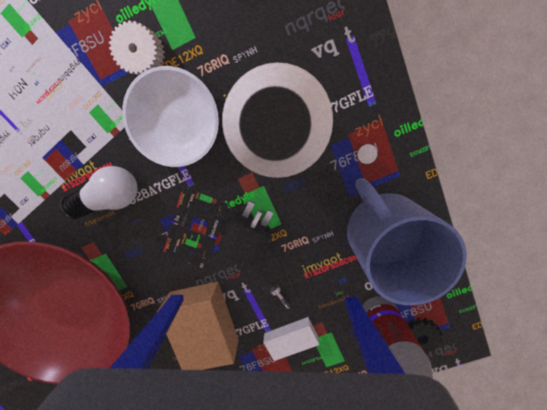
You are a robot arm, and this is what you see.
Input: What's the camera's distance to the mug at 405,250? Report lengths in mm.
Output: 326 mm
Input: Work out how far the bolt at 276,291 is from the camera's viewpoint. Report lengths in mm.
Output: 338 mm
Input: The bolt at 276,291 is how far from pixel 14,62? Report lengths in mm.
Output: 357 mm
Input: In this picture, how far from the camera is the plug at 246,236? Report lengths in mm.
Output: 285 mm
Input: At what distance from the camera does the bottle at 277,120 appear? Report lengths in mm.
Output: 120 mm
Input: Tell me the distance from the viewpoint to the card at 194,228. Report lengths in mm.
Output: 329 mm
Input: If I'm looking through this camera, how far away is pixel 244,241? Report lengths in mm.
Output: 287 mm
